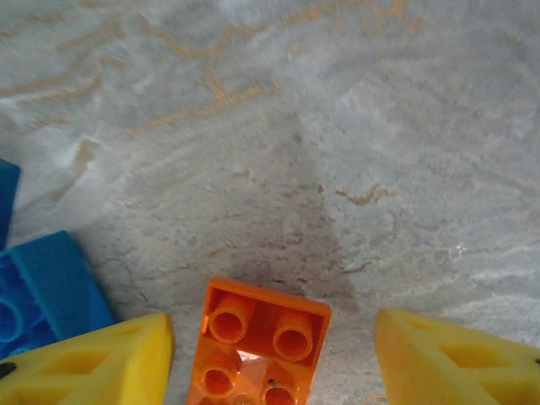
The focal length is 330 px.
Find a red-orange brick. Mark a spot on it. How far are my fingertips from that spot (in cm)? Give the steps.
Where the fingertips would meet: at (274, 327), depth ≈ 9.3 cm
Red-orange brick: at (257, 342), depth ≈ 8.4 cm
Forward = object depth − fingertip depth = 8.4 − 9.3 = -0.9 cm
Right of the fingertips ≈ -0.4 cm
Down from the fingertips ≈ 0.0 cm
Total distance = √(forward² + right² + down²) = √((-0.9)² + (-0.4)² + 0.0²) = 1.0 cm
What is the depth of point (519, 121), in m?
0.084
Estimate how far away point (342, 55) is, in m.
0.087
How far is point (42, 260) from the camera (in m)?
0.091
